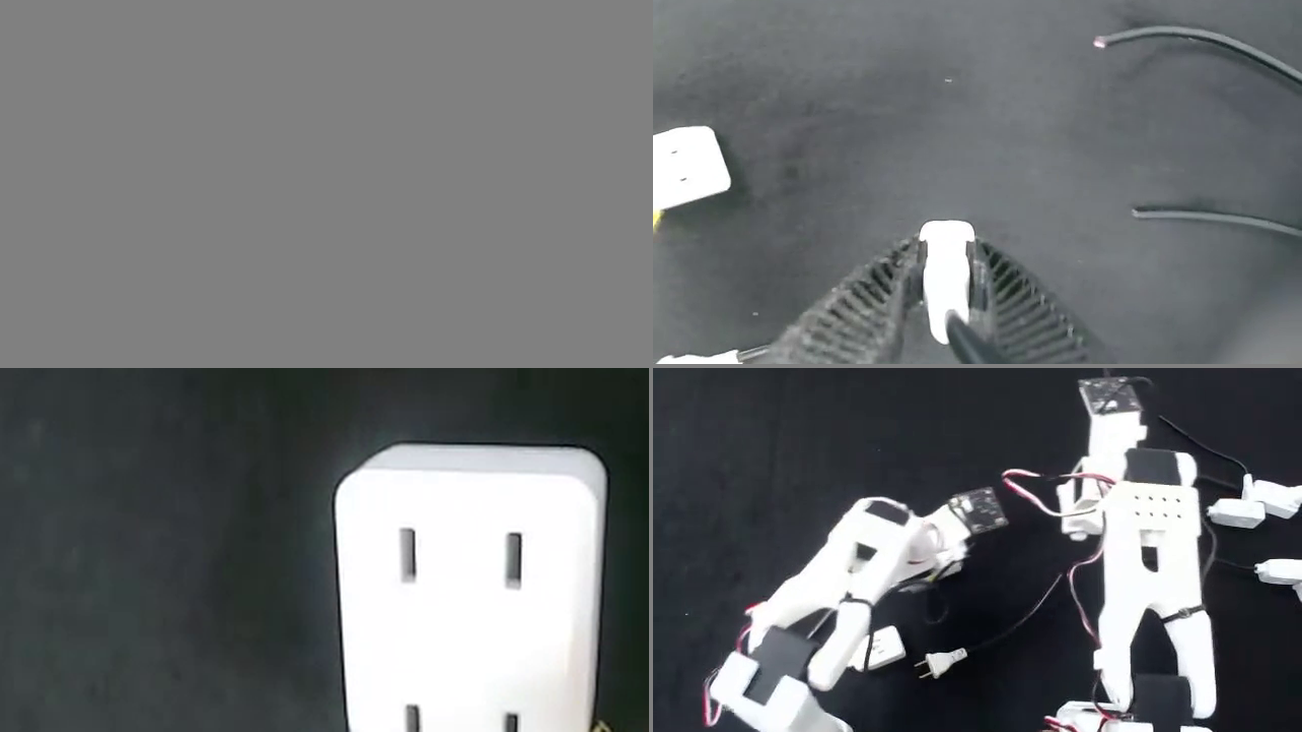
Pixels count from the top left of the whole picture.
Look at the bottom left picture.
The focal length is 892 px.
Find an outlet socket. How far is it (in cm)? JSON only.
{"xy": [473, 632], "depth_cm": 10.2}
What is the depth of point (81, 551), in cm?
13.2
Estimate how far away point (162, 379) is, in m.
0.123
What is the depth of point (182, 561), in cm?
13.0
